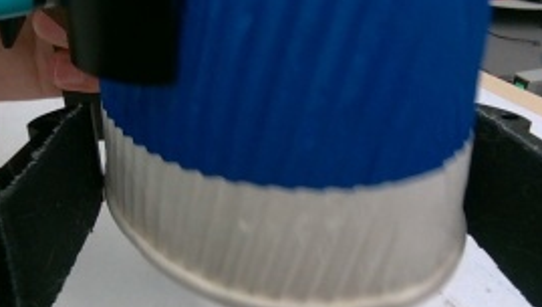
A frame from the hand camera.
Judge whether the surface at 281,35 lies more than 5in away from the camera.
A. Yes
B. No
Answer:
B.
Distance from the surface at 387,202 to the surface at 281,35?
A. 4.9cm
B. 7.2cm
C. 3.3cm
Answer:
C.
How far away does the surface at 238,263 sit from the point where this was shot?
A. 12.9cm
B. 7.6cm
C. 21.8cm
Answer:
B.
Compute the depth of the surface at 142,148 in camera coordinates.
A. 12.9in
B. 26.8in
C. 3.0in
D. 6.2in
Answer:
C.
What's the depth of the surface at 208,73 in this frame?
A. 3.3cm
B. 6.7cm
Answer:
B.
